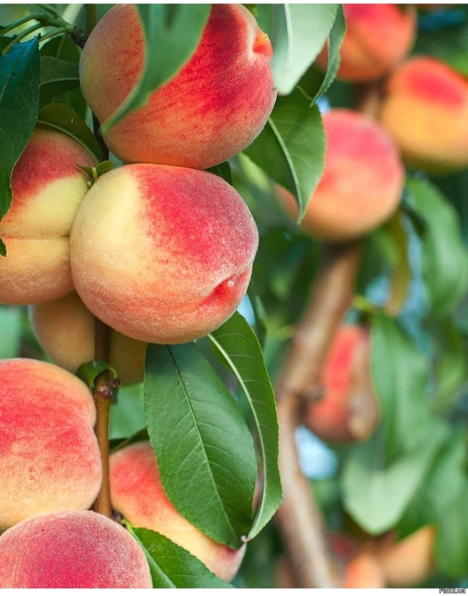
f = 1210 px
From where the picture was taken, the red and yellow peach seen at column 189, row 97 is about 436 mm away.
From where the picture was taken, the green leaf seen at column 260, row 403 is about 504 mm away.
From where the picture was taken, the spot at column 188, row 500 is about 487 mm away.
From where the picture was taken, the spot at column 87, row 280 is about 441 mm away.
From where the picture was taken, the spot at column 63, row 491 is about 457 mm away.
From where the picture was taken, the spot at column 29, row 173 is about 453 mm away.
